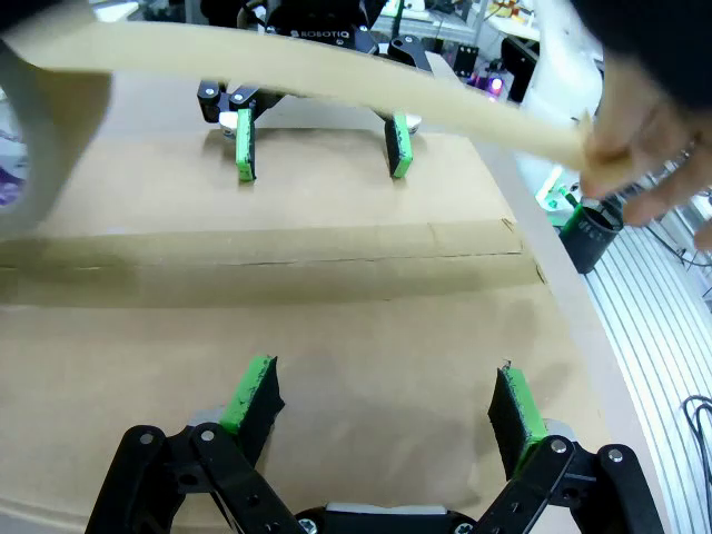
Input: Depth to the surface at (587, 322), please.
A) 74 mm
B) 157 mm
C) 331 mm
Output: C
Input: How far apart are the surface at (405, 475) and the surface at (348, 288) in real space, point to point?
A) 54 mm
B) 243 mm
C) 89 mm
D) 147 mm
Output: C
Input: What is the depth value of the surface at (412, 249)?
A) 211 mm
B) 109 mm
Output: A
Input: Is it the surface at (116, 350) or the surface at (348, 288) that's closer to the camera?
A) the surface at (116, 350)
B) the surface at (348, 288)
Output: A
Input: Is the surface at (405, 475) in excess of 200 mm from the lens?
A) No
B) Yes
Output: A
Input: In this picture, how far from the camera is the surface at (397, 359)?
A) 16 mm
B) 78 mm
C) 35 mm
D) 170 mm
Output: D
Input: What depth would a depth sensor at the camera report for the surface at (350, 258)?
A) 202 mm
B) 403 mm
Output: A
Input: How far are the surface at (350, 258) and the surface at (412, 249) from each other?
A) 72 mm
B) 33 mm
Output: B
